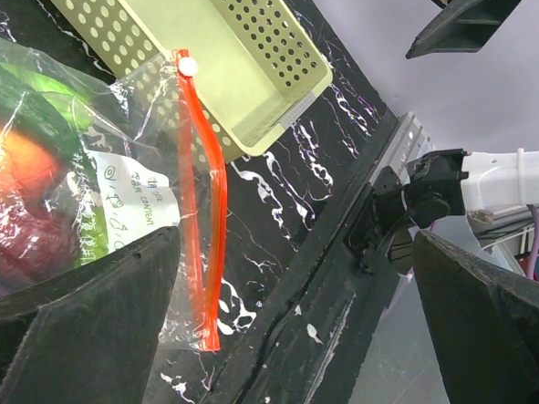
What forward distance along the approach axis separates the fingertips from the red-orange tomato at (5, 166)? Use cm. Digits only. 8.2
From the wrist camera, does the bag at (72, 162) show up left or right of the gripper? left
Looking down the gripper's axis, how far ahead of the tips is the bag at (72, 162)? Use cm. Digits only. 9.5
